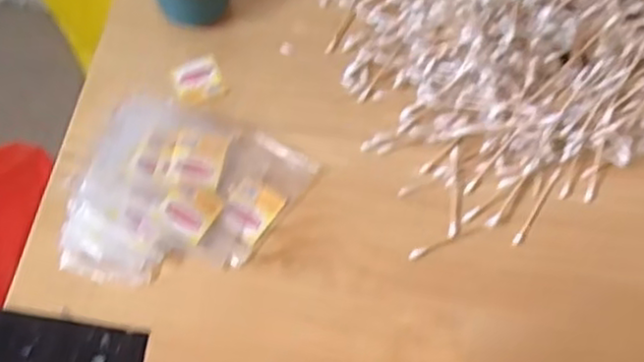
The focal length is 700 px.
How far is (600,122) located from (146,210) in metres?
0.352

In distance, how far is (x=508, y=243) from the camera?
0.521 m

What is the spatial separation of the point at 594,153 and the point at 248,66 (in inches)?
11.30

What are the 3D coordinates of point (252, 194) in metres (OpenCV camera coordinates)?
(-0.054, 0.010, 0.534)

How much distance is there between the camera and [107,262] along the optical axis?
501mm

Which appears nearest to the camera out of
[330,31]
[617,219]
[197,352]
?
[197,352]

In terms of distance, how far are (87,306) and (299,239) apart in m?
0.162

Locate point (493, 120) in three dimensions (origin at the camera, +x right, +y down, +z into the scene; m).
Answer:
(0.133, -0.047, 0.557)

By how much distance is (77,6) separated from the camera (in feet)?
3.563

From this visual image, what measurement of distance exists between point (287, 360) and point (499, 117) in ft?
0.822

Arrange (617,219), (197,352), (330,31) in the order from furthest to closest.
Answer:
(330,31), (617,219), (197,352)

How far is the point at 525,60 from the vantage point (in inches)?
21.79

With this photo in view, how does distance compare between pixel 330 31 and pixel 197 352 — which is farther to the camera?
pixel 330 31

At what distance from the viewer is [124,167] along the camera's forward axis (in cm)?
53.1

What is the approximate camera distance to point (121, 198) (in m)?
0.515

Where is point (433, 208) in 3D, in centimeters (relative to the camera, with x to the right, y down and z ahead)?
(8.4, 2.1, 53.3)

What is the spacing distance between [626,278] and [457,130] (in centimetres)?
16.5

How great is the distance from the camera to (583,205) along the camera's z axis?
535 mm

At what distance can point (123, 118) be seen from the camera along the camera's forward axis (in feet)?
1.850

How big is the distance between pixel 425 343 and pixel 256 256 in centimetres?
13.8

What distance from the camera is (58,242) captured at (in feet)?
1.695

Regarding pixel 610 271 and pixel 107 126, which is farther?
pixel 107 126
